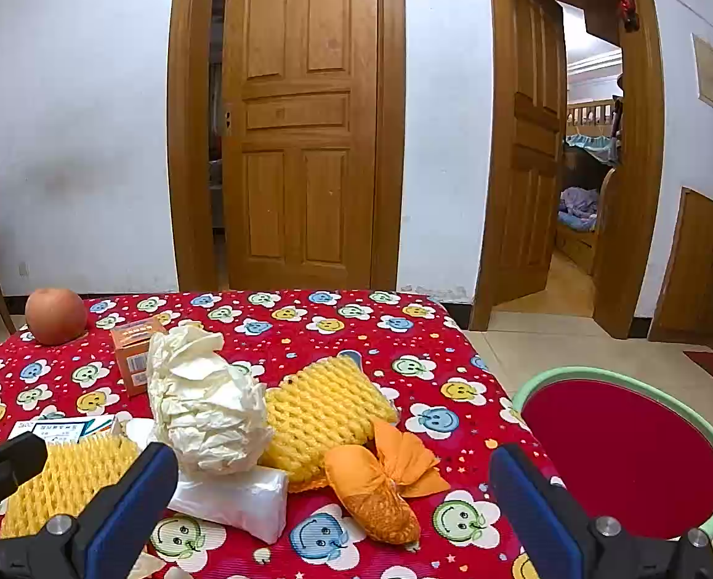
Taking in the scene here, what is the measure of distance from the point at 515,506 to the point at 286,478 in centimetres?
11.2

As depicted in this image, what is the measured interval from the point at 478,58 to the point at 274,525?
164.0cm

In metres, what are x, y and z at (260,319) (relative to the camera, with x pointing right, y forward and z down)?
(-0.102, 0.393, 0.032)

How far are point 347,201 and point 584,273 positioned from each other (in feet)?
7.245

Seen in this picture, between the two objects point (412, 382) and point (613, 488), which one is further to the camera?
point (613, 488)

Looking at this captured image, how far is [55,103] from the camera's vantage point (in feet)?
4.090

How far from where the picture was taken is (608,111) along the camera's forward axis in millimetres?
2754

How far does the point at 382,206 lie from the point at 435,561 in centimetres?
144.5

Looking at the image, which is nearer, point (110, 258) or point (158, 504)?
point (158, 504)

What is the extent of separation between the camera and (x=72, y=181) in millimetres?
1405

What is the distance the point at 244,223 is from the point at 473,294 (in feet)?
3.865

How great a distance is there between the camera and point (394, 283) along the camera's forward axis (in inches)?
63.79

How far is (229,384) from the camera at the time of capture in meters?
0.138

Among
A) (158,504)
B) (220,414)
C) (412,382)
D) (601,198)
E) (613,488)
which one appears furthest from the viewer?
(601,198)

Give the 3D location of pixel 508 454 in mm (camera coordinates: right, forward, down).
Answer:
(44, 93, 45)

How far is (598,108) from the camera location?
2945mm

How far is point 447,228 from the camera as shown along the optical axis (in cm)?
153.3

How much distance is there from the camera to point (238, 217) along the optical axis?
6.174 ft

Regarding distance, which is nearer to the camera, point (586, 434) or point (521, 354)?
point (586, 434)

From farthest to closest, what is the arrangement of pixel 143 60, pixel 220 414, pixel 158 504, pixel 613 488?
pixel 143 60
pixel 613 488
pixel 220 414
pixel 158 504

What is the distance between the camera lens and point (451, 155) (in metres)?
1.426

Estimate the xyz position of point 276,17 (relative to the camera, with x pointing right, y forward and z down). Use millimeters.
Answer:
(-357, 1486, -1364)

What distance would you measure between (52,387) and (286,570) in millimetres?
265
